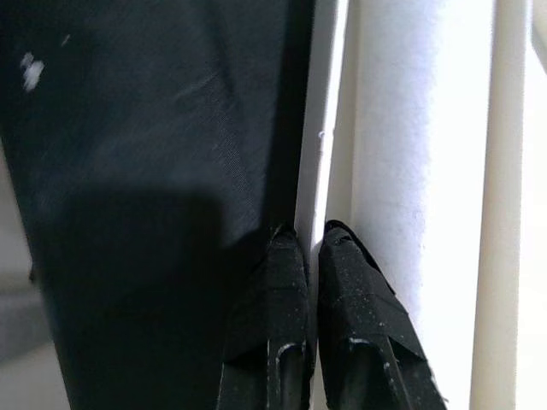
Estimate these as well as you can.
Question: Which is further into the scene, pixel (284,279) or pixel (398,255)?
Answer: pixel (398,255)

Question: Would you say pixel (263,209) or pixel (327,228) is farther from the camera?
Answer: pixel (263,209)

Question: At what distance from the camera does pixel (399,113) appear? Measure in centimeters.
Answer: approximately 9.7cm

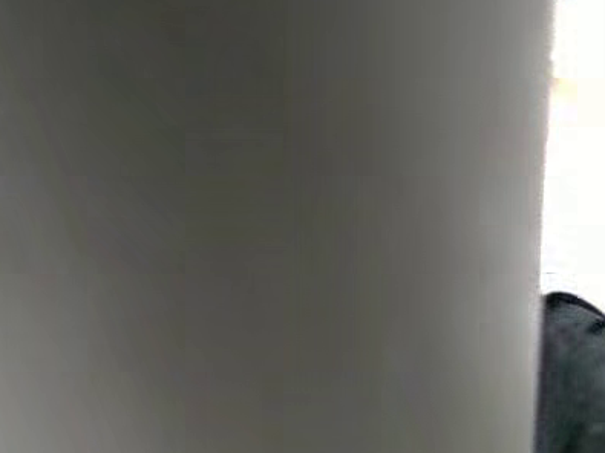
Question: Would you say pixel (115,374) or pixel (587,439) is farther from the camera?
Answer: pixel (587,439)

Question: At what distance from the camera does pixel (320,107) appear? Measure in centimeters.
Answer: approximately 3.7cm

